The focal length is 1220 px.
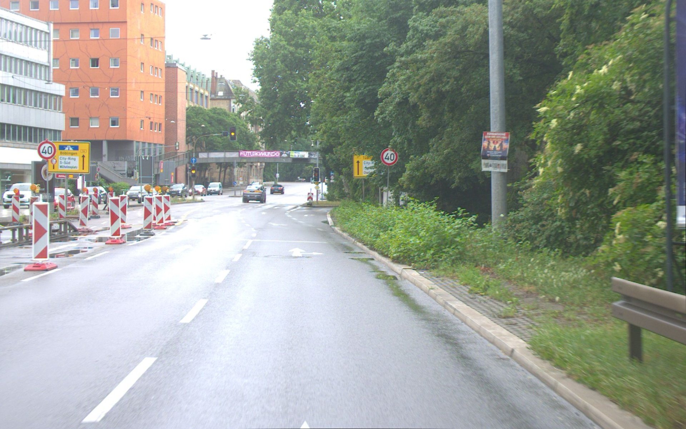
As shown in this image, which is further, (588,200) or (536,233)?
(536,233)

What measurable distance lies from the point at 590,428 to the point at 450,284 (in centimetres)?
1129

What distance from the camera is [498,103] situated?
3071 centimetres

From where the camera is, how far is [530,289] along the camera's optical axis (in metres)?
18.1

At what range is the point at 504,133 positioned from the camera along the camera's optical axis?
25.8 meters

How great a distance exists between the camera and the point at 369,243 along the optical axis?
3606 centimetres

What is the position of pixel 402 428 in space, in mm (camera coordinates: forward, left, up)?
(7825, -397, -1387)

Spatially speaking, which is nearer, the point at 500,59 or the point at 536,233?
the point at 536,233

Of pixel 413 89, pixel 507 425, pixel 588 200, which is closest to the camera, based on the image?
pixel 507 425

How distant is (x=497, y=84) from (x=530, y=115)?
1534mm

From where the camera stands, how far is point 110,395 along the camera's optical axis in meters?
9.09

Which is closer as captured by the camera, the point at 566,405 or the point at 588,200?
the point at 566,405

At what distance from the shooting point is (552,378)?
9759 millimetres

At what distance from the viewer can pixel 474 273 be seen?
2018 centimetres

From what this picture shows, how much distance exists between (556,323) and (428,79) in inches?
719

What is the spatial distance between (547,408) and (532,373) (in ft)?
5.01

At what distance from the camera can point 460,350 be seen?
11721 mm

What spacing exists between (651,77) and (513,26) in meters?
12.0

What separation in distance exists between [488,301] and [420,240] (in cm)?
731

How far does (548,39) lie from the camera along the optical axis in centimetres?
3126

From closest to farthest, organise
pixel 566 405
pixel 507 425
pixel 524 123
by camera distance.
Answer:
pixel 507 425 → pixel 566 405 → pixel 524 123

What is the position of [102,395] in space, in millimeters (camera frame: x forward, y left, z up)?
(9088, 1773, -1369)

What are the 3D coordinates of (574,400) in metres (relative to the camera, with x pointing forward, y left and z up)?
(8.89, -1.70, -1.38)
